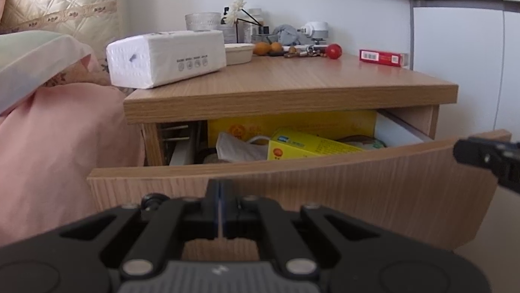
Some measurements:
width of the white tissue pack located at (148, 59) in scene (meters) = 0.056
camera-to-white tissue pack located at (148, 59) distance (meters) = 0.277
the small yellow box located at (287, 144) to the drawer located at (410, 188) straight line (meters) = 0.150
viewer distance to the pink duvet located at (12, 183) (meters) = 0.183
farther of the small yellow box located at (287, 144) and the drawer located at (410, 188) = small yellow box
